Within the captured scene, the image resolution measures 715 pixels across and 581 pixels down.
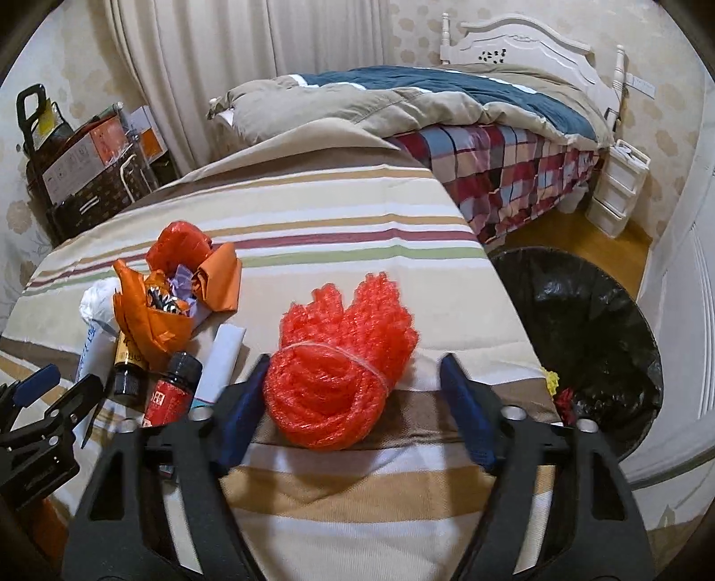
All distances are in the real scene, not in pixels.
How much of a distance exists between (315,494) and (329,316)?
0.260 feet

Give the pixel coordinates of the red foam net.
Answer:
(340, 362)

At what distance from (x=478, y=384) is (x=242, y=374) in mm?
116

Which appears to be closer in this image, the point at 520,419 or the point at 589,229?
the point at 520,419

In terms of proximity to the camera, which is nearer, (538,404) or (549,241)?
(538,404)

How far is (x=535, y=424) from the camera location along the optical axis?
63 millimetres

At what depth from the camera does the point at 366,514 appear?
86 mm

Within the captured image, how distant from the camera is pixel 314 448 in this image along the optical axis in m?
0.082

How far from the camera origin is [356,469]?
101 millimetres

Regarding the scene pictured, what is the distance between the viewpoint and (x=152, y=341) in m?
0.117

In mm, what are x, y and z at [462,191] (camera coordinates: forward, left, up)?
(541, -225, 208)

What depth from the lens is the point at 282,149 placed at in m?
0.292

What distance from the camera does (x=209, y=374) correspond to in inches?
4.84

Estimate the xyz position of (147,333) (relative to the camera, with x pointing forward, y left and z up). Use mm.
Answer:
(116, 115, -25)

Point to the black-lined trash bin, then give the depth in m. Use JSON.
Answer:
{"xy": [595, 322], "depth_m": 0.263}

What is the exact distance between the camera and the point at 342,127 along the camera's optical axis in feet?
0.937

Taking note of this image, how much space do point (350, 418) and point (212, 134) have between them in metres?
1.998

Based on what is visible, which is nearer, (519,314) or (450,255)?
(450,255)

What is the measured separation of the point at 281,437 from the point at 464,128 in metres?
0.593
